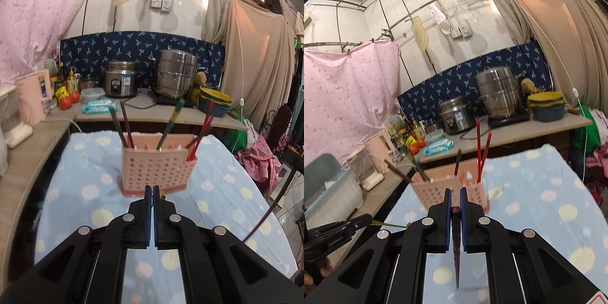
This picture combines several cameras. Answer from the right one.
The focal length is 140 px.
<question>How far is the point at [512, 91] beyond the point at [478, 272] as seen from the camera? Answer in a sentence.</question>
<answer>That's about 568 mm.</answer>
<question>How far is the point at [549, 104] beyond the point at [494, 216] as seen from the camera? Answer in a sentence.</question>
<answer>That's about 275 mm.</answer>
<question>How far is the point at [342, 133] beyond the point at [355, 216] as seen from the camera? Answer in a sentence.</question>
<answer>That's about 261 mm.</answer>
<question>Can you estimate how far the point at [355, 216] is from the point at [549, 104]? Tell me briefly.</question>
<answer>Roughly 1109 mm in a straight line.</answer>
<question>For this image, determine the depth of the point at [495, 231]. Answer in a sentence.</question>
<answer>I'd say 64 mm.</answer>
